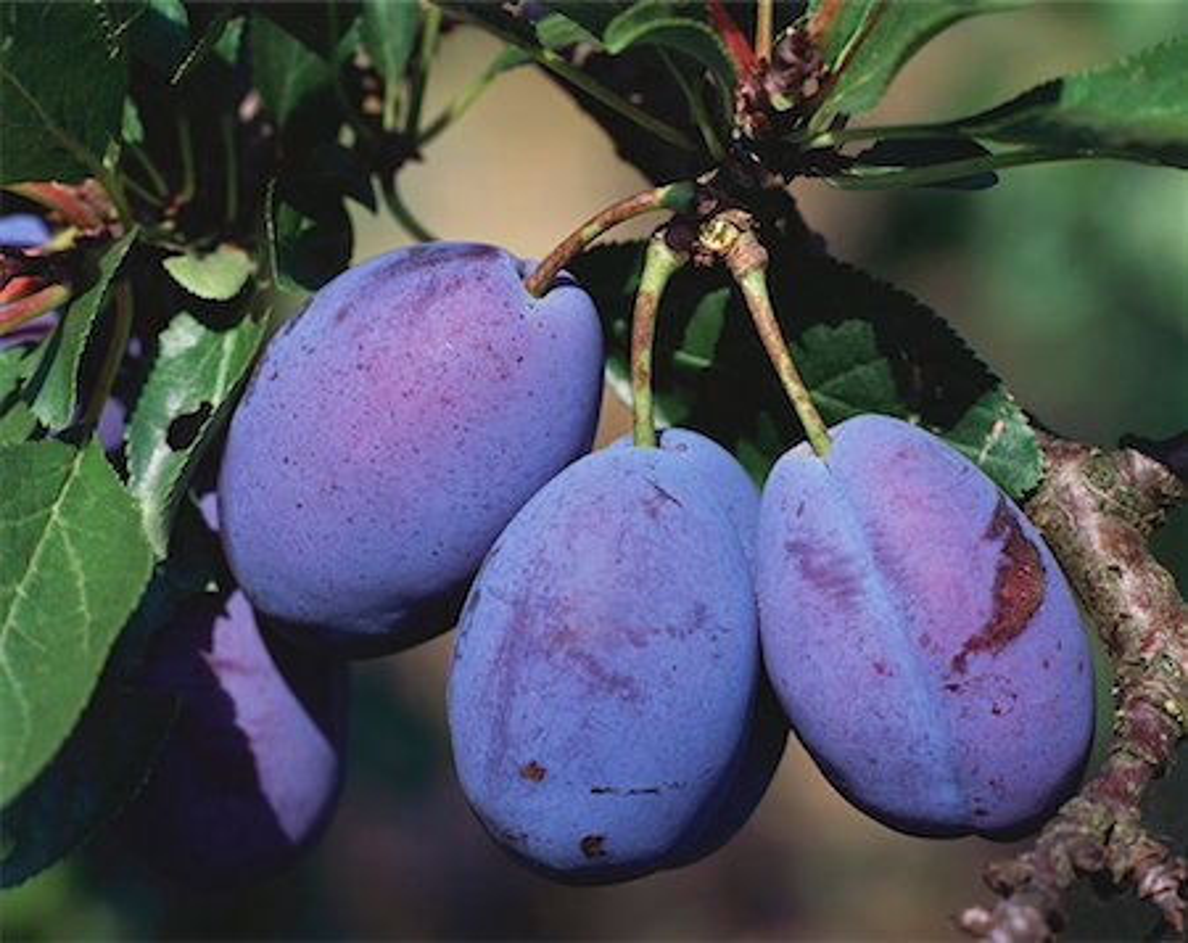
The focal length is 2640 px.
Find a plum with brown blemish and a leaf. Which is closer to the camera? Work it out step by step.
Plum with brown blemish: at (608, 672), depth: about 28.7 cm
Leaf: at (825, 347), depth: about 32.0 cm
Depths: 28.7 < 32.0
Answer: plum with brown blemish
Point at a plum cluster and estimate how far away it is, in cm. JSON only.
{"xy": [595, 600], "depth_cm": 28.8}
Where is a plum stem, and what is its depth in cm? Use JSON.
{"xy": [766, 323], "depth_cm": 30.2}
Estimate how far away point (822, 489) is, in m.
0.295
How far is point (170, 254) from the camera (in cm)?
34.3
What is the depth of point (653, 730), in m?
0.289
